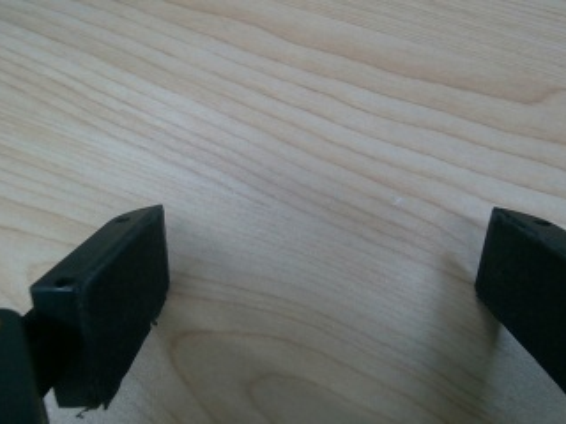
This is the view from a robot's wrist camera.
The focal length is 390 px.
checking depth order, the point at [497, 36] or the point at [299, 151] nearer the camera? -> The point at [299, 151]
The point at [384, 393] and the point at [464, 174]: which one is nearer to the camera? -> The point at [384, 393]
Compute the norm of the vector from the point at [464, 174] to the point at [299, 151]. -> Approximately 5.1 cm
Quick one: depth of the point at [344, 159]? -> Approximately 12.1 cm
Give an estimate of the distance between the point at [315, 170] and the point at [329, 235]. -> Approximately 2.2 cm
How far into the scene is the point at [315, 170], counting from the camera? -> Approximately 11.9 cm
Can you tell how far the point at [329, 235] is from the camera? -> Approximately 10.9 cm
